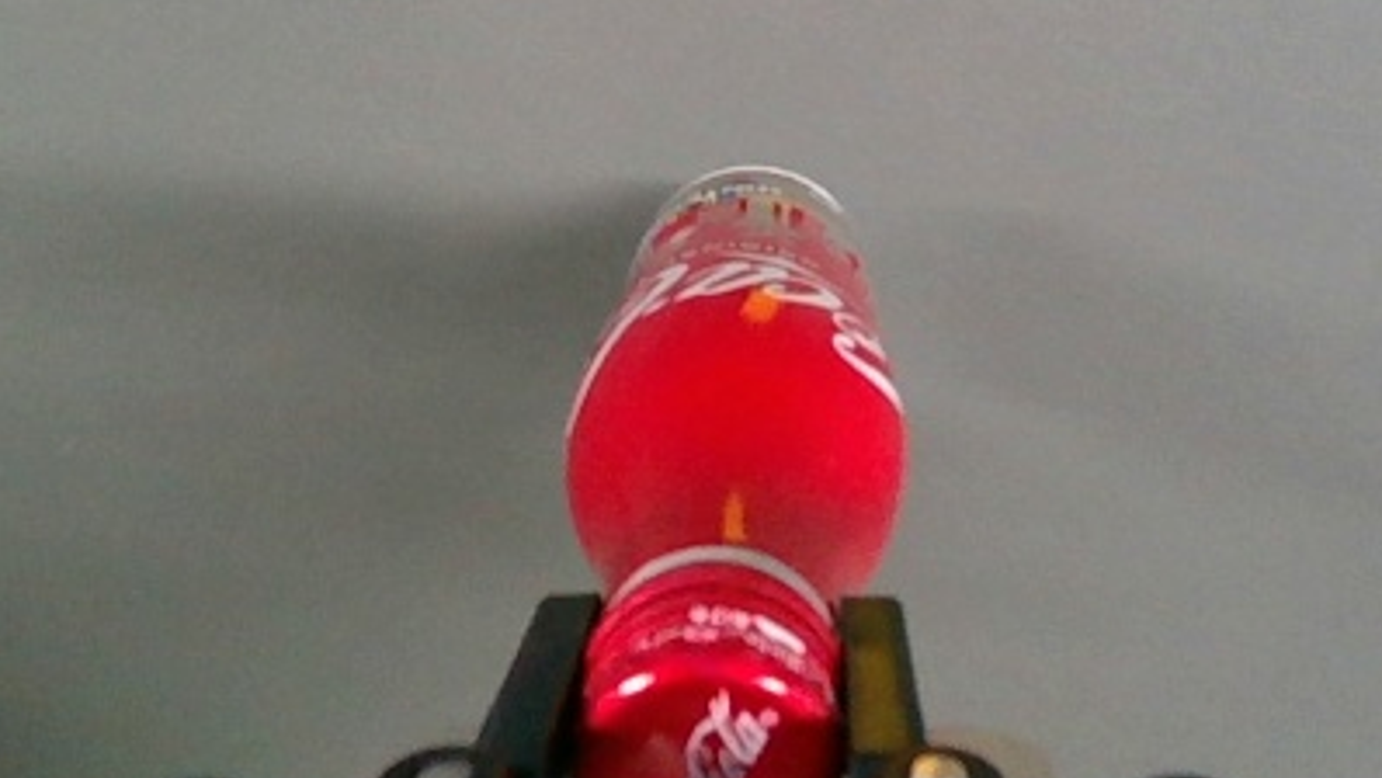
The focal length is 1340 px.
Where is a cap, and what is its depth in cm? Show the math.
Location: (713, 748)
Edges: (581, 718), (838, 718)
Apparent span = 838 − 581 = 257 px
Real span ≈ 2.4 cm
Distance = focal length × real span / apparent span = 1340 × 2.4 / 257 = 12.5 cm
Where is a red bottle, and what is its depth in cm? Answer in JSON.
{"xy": [737, 421], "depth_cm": 17.1}
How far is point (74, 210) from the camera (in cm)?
38.4
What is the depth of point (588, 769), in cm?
12.7
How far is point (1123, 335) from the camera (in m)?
0.404
